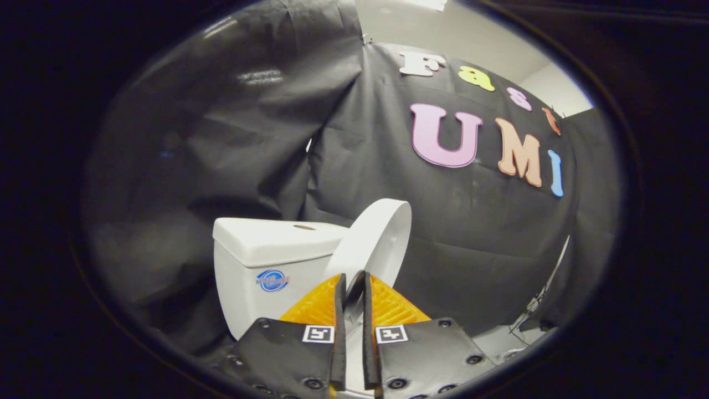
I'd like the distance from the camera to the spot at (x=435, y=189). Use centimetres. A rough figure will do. It's roughly 53 cm from the lens.
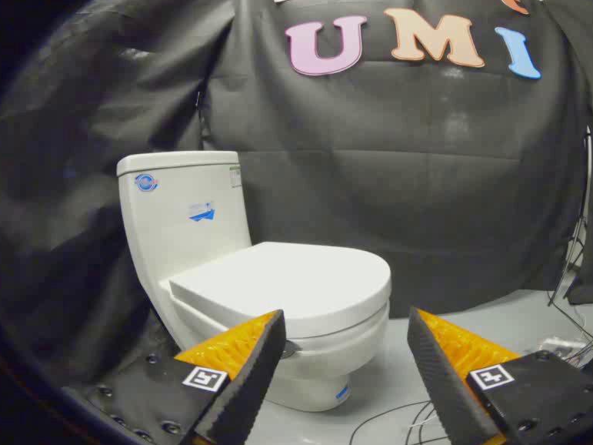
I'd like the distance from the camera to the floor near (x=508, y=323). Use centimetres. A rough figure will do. It's roughly 59 cm from the lens.
